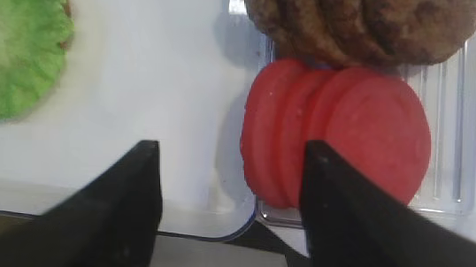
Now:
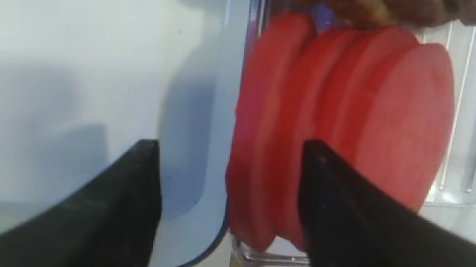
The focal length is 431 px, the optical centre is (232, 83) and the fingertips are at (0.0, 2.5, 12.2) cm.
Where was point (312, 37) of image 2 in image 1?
[303, 74]
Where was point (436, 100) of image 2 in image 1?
[404, 118]
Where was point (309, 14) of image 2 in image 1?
[302, 61]
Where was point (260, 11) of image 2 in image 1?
[270, 61]
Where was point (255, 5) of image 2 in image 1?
[267, 59]
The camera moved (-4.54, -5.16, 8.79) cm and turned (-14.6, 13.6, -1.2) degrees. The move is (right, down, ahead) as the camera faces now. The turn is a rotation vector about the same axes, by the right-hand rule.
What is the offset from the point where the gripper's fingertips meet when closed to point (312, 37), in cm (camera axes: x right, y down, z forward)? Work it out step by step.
Match in image 1: (303, 74)
Lens distortion: small
With the camera's turn undone = (303, 74) rotated by (14.6, -13.6, 1.2) degrees = (202, -38)
Shift in x = 202 - 312 = -110 px
Pixels from centre = 202 - 232 = -30 px
Depth = (focal length * move right - pixels from centre * move ahead) / shift = (431 * (-4.54) - (-30) * 8.79) / (-110) = (-1956.74 - (-263.7)) / (-110) = -1693.04 / (-110) = 15.4 cm
Right of the camera = (x - centre x) * depth / focal length = (312 - 232) * 15.4 / 431 = 2.9 cm
Down from the camera = (y - centre y) * depth / focal length = (37 - 83) * 15.4 / 431 = -1.6 cm
Offset = (right, down, depth) - fingertips = (2.9, -1.6, 15.4) - (0.0, 2.5, 12.2) = (2.9, -4.1, 3.2) cm
Would the fingertips close on that exact spot? no
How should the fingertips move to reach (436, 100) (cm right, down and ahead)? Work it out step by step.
Match in image 1: (404, 118)
Lens distortion: small
With the camera's turn undone = (404, 118) rotated by (14.6, -13.6, 1.2) degrees = (295, 10)
Shift in x = 295 - 436 = -141 px
Pixels from centre = 295 - 232 = 63 px
Depth = (focal length * move right - pixels from centre * move ahead) / shift = (431 * (-4.54) - 63 * 8.79) / (-141) = (-1956.74 - 553.77) / (-141) = -2510.51 / (-141) = 17.8 cm
Right of the camera = (x - centre x) * depth / focal length = (436 - 232) * 17.8 / 431 = 8.4 cm
Down from the camera = (y - centre y) * depth / focal length = (100 - 83) * 17.8 / 431 = 0.7 cm
Offset = (right, down, depth) - fingertips = (8.4, 0.7, 17.8) - (0.0, 2.5, 12.2) = (8.4, -1.8, 5.6) cm
Would the fingertips close on that exact spot? no
